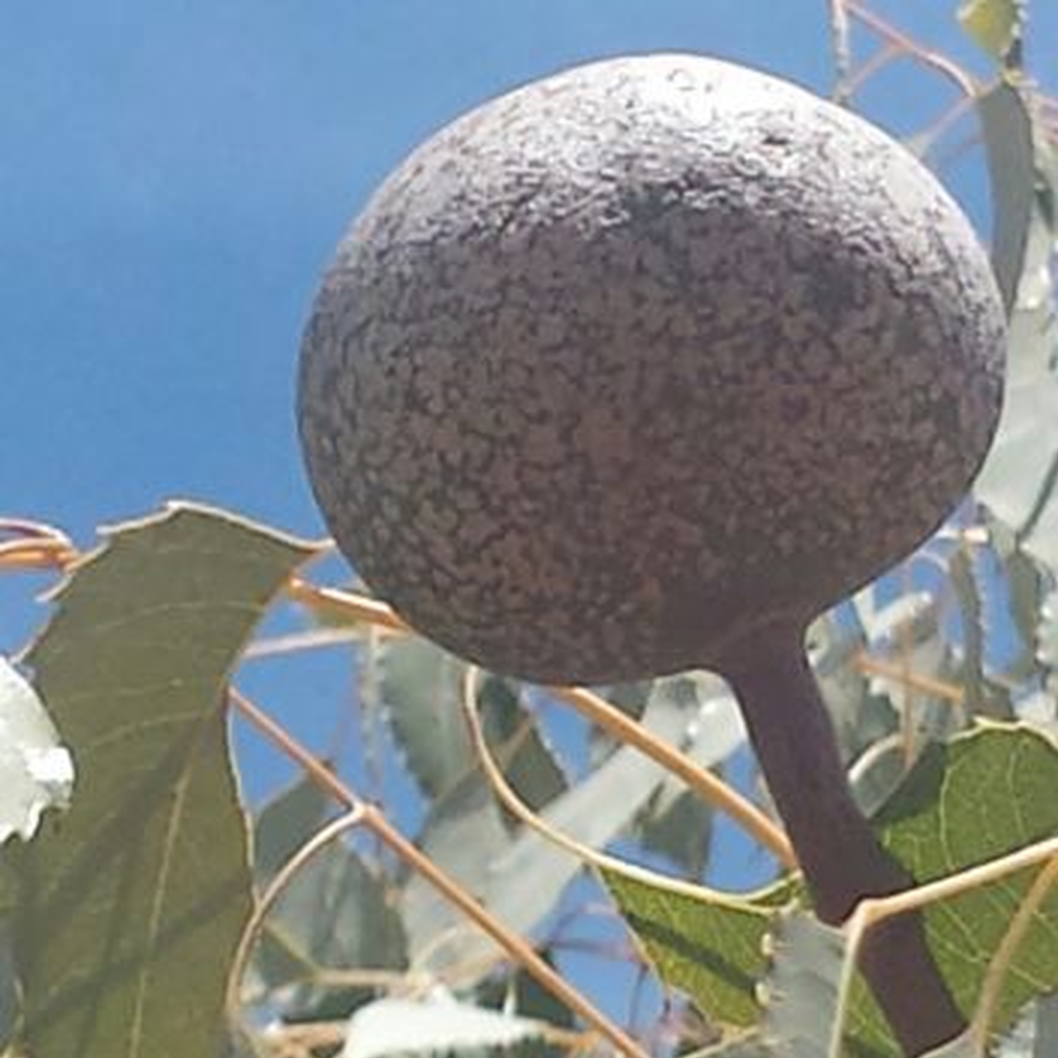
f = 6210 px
Depth-wise, point (x=536, y=329) or point (x=85, y=1044): which comes first? Reply in plain English. Looking at point (x=536, y=329) and point (x=85, y=1044), the camera sits closer to point (x=536, y=329).
Is point (x=1038, y=404) farther from the camera than point (x=533, y=196), or is it the other way around? Reply in plain English. Depth comparison of point (x=1038, y=404) and point (x=533, y=196): the farther is point (x=1038, y=404).
What's the camera's distance to the round seed pod @ (x=659, y=410)? Reply in plain English. The depth of the round seed pod @ (x=659, y=410) is 41.2 cm.
please estimate depth for the brown stem @ (x=837, y=831)
Reply in plain English. Measured from the camera, the brown stem @ (x=837, y=831) is 43.0 cm away.
How much distance lies between the round seed pod @ (x=659, y=410) and the brown stem @ (x=837, y=831), point to point? Reply in plain English. The vector from the round seed pod @ (x=659, y=410) to the brown stem @ (x=837, y=831) has a length of 3.6 cm.
